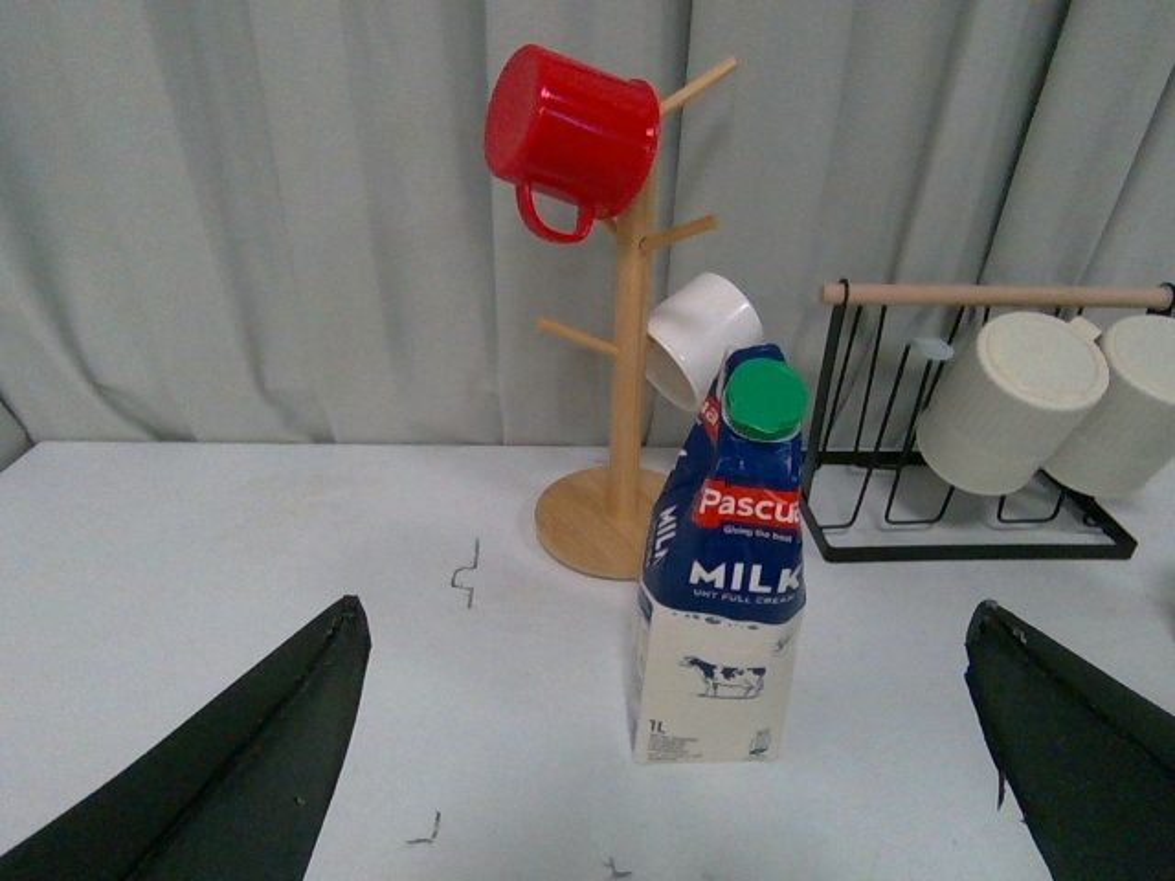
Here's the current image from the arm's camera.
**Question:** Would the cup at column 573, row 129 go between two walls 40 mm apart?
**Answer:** No.

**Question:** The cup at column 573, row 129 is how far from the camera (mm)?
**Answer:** Around 359 mm.

